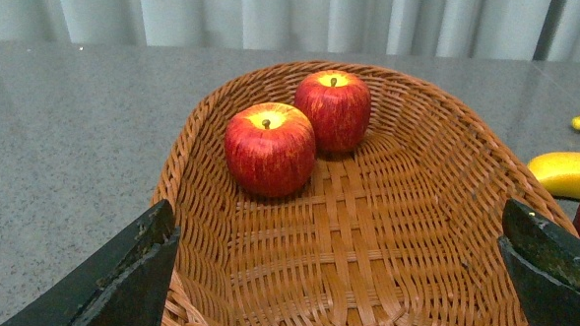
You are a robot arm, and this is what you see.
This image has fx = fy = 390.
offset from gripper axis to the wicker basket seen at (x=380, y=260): 1.9 inches to the right, 5.6 inches down
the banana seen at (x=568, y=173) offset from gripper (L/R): 8.6 inches to the right
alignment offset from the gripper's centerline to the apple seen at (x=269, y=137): 1.1 inches to the left, 3.1 inches down
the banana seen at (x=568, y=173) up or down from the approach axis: down
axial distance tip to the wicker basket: 4.1 inches
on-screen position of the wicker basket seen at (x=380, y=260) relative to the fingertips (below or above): below
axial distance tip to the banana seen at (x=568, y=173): 7.2 inches
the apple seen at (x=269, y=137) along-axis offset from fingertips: 6.3 inches
